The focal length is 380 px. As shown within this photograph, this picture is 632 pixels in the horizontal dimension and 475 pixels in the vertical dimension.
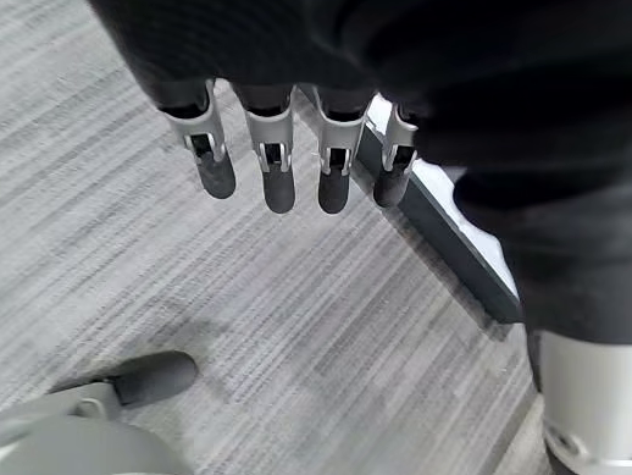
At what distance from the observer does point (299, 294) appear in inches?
22.75

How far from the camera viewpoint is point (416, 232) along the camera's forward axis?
67.2 cm

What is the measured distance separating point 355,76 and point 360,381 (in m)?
0.557

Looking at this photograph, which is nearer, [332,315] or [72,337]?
[72,337]

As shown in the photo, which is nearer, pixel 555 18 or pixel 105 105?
pixel 555 18

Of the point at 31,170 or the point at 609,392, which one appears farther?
the point at 31,170

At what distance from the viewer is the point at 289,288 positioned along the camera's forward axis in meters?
0.576

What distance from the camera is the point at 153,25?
0.071 metres

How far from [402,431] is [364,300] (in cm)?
21.3

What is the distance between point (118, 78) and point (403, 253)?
503mm

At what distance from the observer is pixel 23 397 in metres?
0.444

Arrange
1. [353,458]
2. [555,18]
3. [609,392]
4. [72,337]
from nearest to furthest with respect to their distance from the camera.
[555,18], [609,392], [72,337], [353,458]

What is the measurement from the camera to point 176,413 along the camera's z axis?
486 millimetres

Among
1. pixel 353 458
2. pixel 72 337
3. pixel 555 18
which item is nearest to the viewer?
pixel 555 18

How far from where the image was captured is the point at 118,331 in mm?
492

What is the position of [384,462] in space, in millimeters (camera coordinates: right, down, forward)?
(105, 342, 549)

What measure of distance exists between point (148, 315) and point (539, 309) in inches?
20.43

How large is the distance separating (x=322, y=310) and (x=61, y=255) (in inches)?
14.16

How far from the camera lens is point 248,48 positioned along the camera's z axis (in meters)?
0.073

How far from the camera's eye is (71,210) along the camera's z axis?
1.687 ft

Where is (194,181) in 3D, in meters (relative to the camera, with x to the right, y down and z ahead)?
(-0.177, -0.080, 0.574)

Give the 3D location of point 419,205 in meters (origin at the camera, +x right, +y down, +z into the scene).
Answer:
(0.165, -0.049, 0.620)

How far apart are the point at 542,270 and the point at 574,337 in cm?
1.6
